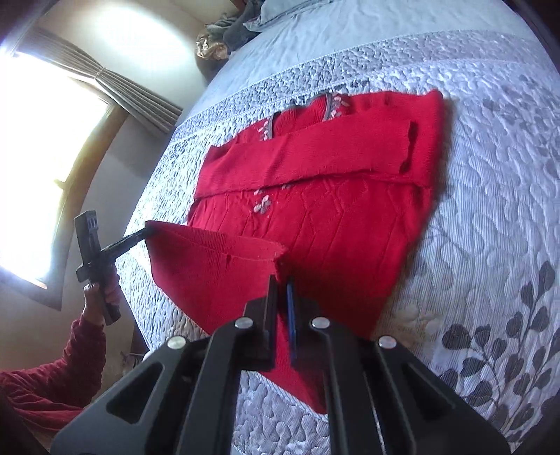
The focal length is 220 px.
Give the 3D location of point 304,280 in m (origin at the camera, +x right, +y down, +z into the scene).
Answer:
(0.025, 0.053, 0.226)

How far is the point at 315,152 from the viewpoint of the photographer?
0.288 metres

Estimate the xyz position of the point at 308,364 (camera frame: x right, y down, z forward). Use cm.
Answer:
(1.0, 4.8, 6.7)

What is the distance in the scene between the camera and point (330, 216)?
0.775ft

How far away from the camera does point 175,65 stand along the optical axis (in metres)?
1.206

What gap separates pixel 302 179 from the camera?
0.288 meters

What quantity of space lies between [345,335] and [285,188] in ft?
0.851

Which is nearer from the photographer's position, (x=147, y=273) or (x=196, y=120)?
(x=147, y=273)

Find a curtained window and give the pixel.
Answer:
(53, 158)

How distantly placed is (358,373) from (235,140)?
1.704 feet

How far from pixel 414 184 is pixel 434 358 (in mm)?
163

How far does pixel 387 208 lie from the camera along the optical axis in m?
0.195

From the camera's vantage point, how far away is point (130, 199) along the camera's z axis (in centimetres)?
119.7

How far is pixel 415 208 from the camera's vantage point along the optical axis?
0.174 m

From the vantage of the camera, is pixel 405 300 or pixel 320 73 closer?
pixel 405 300

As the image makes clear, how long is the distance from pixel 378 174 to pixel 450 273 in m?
0.129

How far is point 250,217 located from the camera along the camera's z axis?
328mm

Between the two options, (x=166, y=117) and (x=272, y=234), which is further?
(x=166, y=117)
